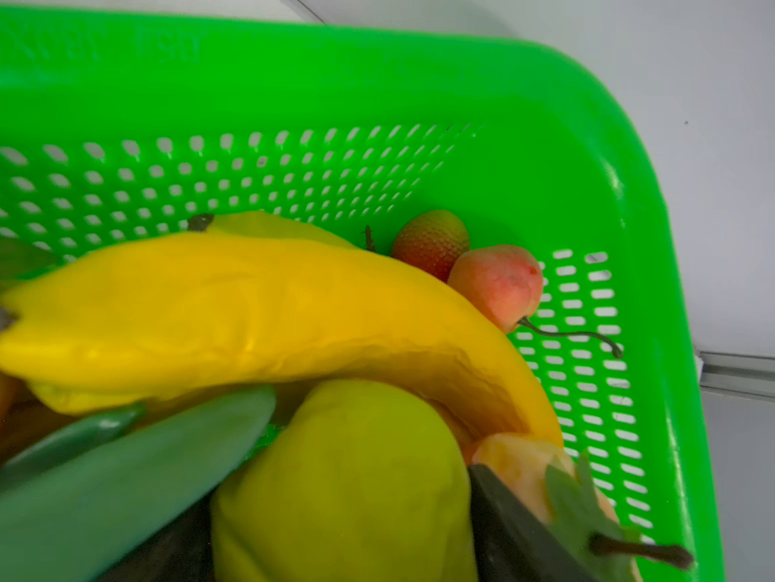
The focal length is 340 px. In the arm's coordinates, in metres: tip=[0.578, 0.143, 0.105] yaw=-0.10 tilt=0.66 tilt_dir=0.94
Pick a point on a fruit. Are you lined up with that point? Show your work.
Fruit: at (339, 518)
Going straight down, the gripper lands at: (334, 482)
Offset right in the image ≈ -0.010 m
Offset up in the image ≈ 0.007 m, after correcting for the viewing angle (in raw pixels, the point is below the landing spot)
Image right, in the arm's axes = (cos(yaw), sin(yaw)) = (cos(-0.10), sin(-0.10)) = (0.995, -0.100)
Image up, in the arm's axes = (-sin(yaw), cos(yaw)) = (0.100, 0.995)
Move = offset right · image right + offset up · image up = -0.010 · (0.995, -0.100) + 0.007 · (0.100, 0.995) = (-0.009, 0.008) m
Goal = tip + move = (0.578, 0.143) + (-0.009, 0.008) = (0.569, 0.151) m
Length of the move = √((-0.009)² + 0.008²) = 0.012 m
Lined up (within 0.02 m)? 0.012 < 0.02, so yes
